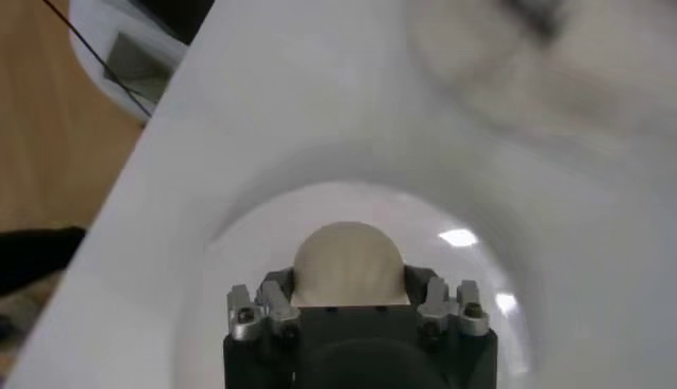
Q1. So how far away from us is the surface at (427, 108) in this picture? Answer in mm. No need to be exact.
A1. around 340 millimeters

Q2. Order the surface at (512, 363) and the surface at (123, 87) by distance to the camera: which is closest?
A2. the surface at (512, 363)

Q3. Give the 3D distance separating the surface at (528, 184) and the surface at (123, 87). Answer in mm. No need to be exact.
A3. around 963 millimeters

